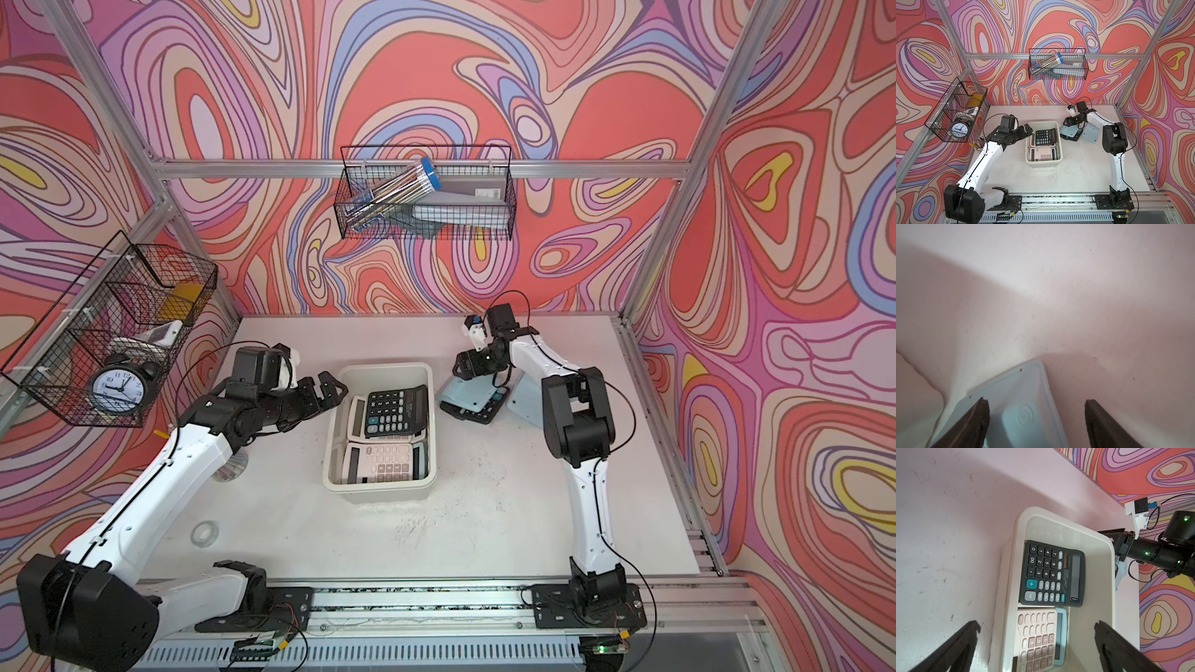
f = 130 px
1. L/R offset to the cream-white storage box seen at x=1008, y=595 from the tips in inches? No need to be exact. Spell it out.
left one inch
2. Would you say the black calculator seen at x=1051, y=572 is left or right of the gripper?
right
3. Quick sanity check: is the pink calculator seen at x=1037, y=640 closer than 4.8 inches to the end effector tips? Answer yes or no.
no
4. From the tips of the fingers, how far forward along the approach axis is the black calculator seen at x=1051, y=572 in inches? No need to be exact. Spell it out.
six inches
